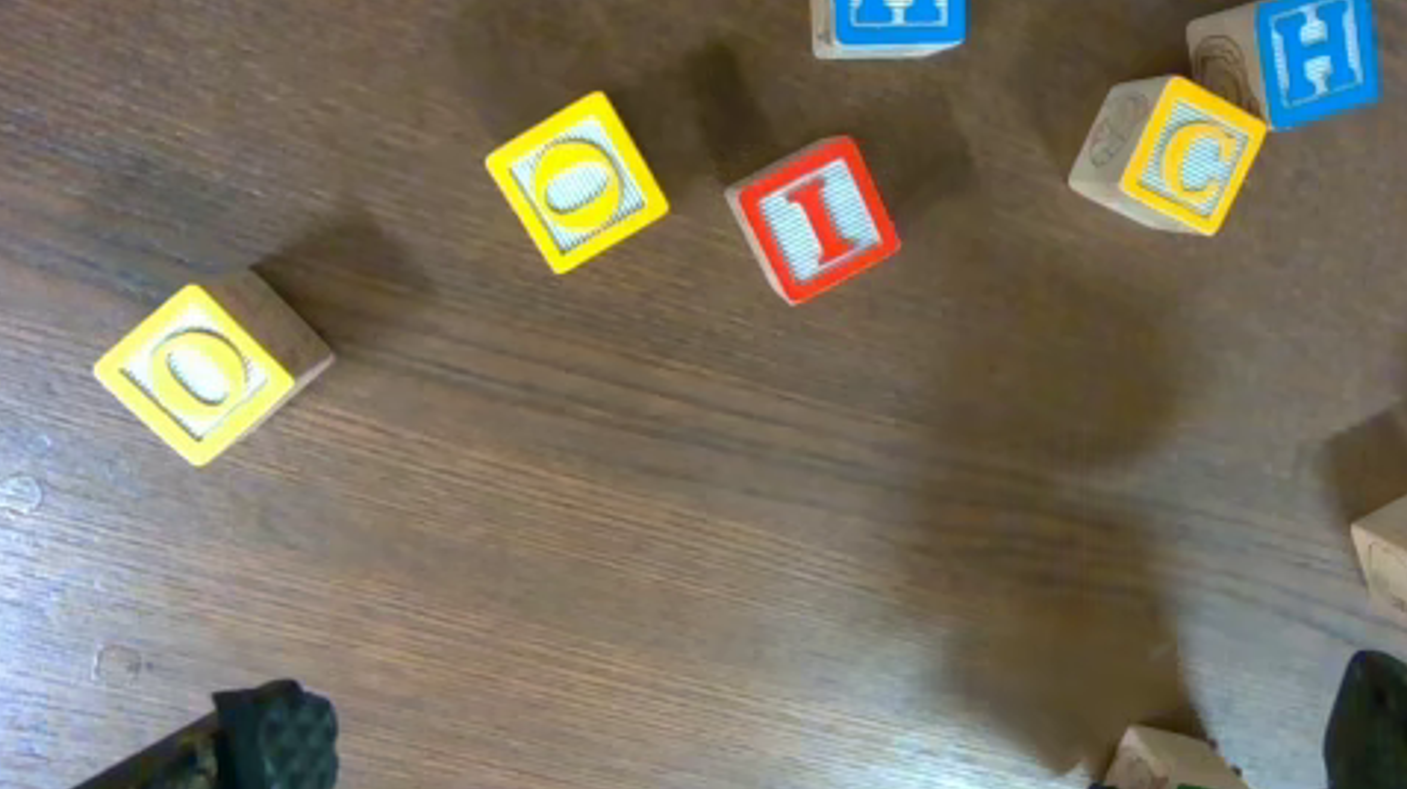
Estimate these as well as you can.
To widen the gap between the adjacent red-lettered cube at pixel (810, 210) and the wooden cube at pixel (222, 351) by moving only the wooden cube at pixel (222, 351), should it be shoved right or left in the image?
Left.
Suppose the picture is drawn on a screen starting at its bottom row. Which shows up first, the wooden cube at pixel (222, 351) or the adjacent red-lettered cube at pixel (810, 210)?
The wooden cube.
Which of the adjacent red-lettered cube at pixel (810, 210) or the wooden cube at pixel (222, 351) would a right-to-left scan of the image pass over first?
The adjacent red-lettered cube.
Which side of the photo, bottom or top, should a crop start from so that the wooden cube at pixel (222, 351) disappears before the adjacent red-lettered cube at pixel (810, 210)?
Bottom.
